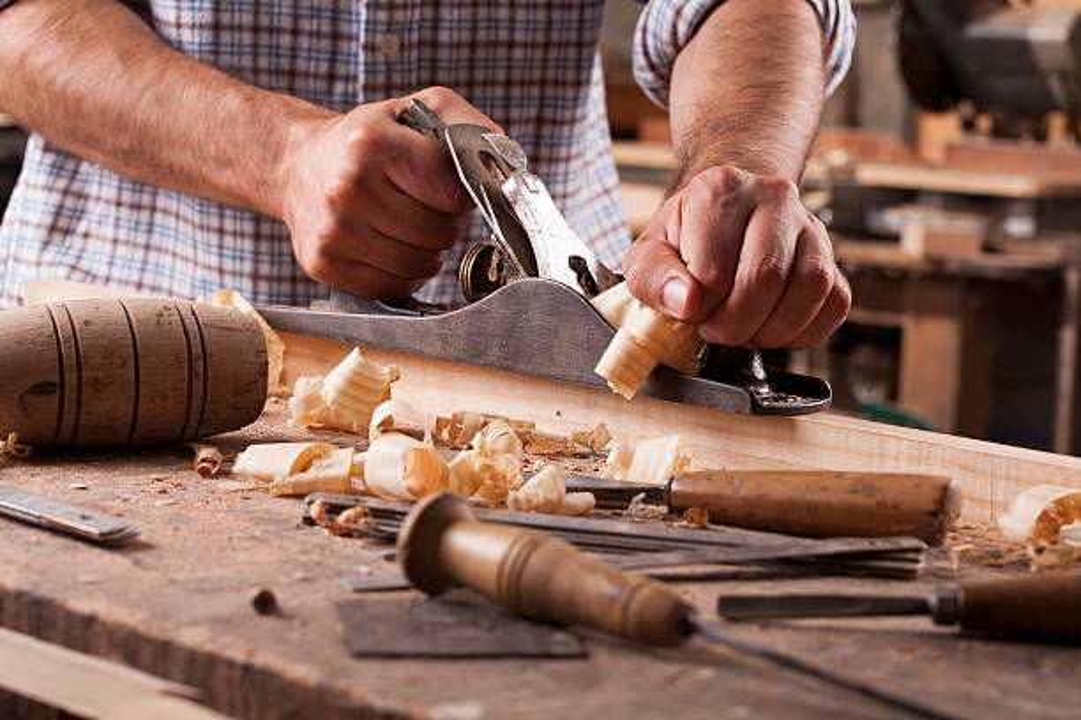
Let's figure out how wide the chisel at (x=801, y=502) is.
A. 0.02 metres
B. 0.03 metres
B
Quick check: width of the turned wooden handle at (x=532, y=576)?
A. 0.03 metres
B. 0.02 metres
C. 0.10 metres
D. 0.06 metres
A
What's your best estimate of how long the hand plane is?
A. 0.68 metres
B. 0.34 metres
B
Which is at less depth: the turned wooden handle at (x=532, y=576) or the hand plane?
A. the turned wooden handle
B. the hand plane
A
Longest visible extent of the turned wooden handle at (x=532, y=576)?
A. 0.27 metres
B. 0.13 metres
B
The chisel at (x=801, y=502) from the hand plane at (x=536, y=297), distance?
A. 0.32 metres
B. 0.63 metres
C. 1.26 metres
A
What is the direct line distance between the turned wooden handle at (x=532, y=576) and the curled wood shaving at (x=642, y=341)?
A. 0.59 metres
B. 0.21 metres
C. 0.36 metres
C
